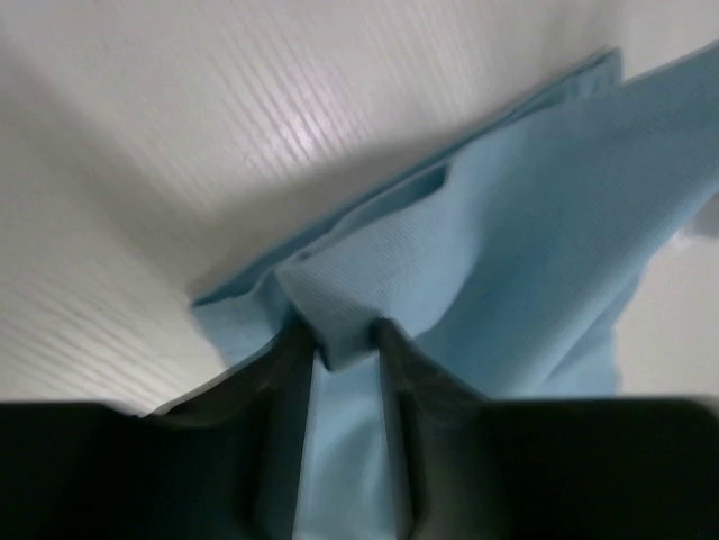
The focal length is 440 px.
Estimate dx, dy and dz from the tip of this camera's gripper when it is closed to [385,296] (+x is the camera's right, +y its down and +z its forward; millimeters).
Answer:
(14, -9, 0)

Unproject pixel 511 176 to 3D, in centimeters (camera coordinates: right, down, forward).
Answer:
(6.3, -4.2, 18.6)

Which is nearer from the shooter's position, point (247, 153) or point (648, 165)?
point (247, 153)

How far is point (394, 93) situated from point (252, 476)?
0.437 ft

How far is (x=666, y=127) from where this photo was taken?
161mm

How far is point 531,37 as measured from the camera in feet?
0.571

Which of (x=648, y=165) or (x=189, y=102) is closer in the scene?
(x=189, y=102)

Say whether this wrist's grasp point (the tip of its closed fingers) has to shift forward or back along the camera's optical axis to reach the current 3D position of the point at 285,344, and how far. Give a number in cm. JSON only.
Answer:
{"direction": "back", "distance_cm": 3.7}

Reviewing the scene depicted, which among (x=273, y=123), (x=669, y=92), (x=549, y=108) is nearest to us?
(x=273, y=123)

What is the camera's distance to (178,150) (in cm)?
12.8

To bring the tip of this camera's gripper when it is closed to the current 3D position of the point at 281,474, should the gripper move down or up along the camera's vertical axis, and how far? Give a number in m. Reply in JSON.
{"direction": "down", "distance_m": 0.023}

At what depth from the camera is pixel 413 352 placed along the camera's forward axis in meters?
0.106

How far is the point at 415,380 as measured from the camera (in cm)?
8.8

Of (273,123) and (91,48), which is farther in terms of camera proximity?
(273,123)

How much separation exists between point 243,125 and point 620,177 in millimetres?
140

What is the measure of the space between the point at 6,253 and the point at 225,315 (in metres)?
0.063

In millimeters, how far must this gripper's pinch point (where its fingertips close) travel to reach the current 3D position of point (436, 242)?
46

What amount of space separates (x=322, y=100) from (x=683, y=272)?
1.129 feet

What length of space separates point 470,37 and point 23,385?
19.0 centimetres

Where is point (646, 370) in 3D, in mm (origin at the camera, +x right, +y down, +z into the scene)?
(259, 86, 398)

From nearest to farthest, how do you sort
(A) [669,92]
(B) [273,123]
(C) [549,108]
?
(B) [273,123] → (A) [669,92] → (C) [549,108]

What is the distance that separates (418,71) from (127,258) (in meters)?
0.116

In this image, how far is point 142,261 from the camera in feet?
0.447

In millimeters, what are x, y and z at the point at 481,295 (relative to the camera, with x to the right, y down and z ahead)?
(53, 8, 197)

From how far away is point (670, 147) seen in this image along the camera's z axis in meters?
0.160

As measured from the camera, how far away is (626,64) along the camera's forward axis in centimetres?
20.8

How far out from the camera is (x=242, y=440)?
60 millimetres
